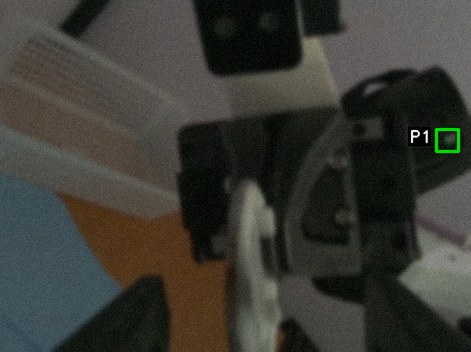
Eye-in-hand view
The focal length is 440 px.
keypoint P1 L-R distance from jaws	right by 0.104 metres
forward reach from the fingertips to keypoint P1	0.155 metres
